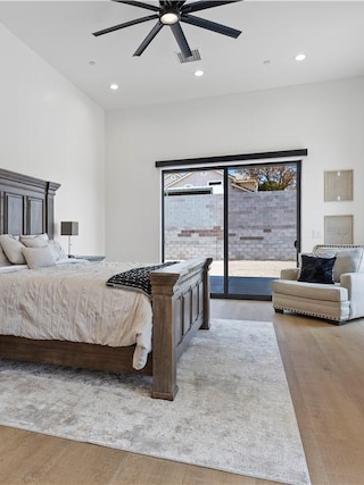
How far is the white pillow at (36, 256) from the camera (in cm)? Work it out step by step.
Opposite edges: (23, 257), (54, 257)
Actual span ≈ 31.1 cm
Span in the image = 54 − 23 = 31 px
Focal length ≈ 360 px
Distance = focal length × actual span ÷ span in the image = 360 × 31.1 ÷ 31 = 361.2 cm
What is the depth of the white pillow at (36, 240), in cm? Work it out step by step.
Opposite edges: (20, 241), (49, 239)
Actual span ≈ 33.0 cm
Span in the image = √((49 − 20)² + (241 − 239)²) = 29 px
Distance = focal length × actual span ÷ span in the image = 360 × 33.0 ÷ 29 = 409.7 cm
